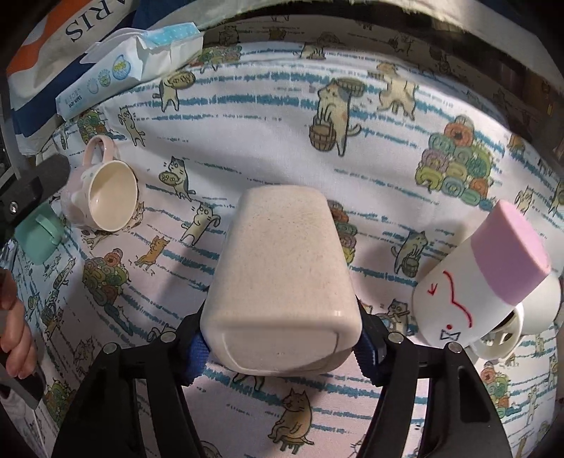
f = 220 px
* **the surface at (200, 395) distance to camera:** 10.8 cm
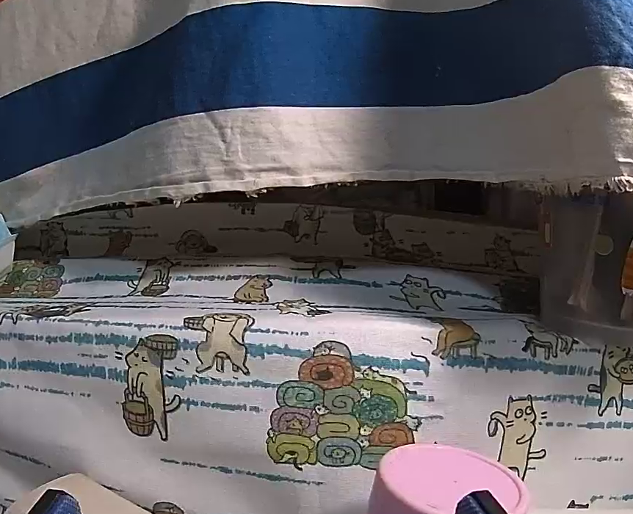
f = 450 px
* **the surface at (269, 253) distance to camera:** 36.4 cm
